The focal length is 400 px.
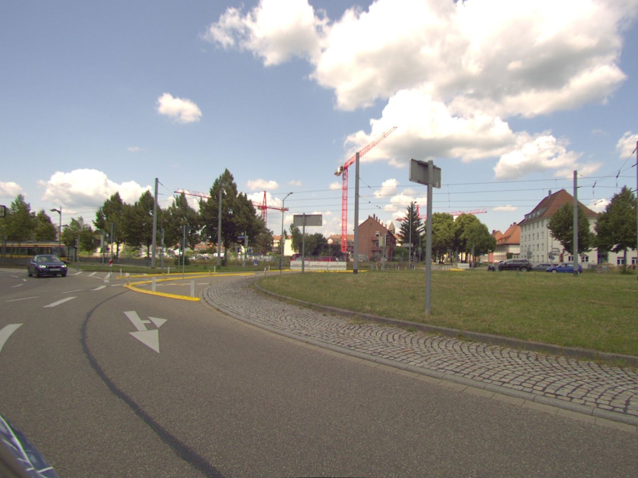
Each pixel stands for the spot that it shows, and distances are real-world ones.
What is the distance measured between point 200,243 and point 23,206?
2350 centimetres

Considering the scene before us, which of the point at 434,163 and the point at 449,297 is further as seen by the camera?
the point at 449,297

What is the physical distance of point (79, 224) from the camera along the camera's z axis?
210ft

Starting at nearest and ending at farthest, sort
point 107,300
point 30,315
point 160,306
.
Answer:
point 30,315
point 160,306
point 107,300

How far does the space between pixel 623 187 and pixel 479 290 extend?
5807cm

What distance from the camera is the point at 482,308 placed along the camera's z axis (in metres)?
8.99

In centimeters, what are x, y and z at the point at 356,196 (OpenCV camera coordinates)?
(271, -295, 2842)

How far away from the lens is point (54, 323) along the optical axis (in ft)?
28.7

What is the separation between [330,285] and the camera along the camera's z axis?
15845 mm

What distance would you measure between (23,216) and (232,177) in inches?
1081

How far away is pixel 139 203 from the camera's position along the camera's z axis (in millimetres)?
73415

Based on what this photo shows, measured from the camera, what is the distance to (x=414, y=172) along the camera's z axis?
821 cm

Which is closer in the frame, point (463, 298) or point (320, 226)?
point (463, 298)

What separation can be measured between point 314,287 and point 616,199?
59529mm

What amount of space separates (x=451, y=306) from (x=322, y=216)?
59.2 ft

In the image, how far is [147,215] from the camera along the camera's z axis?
76.7 meters

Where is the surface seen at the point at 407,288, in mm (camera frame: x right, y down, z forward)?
(3002, 1632, 13388)

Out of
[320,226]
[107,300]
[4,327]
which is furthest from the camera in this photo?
[320,226]

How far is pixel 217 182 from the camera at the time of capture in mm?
63315

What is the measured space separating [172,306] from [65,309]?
9.09 feet

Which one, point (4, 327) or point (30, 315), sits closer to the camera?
point (4, 327)

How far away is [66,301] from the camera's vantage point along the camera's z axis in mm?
12944

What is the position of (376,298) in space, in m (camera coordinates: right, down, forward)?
(1.56, 1.59, 10.85)
